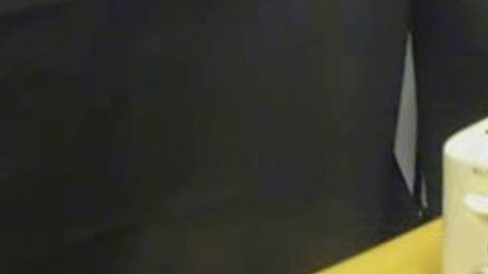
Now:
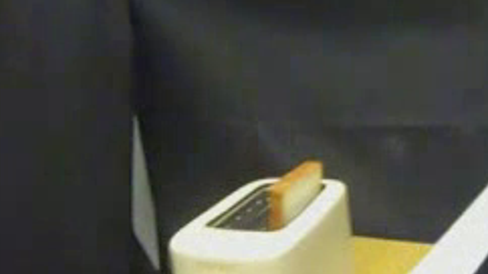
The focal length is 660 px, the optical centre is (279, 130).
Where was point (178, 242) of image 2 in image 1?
[452, 148]
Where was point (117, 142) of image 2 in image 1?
[388, 57]
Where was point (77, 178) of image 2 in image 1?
[345, 93]
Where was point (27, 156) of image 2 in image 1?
[294, 65]
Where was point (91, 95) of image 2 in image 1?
[367, 9]
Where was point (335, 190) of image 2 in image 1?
out of view
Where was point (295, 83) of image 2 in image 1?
out of view
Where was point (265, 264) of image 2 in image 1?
out of view
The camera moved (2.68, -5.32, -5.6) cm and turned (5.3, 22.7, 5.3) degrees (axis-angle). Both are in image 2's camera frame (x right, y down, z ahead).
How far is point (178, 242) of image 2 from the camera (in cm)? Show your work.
Match in image 1: (452, 148)
Lens distortion: too large to triangulate
Depth by eye ≈ 56.7 cm
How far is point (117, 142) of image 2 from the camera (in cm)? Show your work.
Match in image 1: (388, 57)
Lens distortion: too large to triangulate
Depth by eye ≈ 113.7 cm
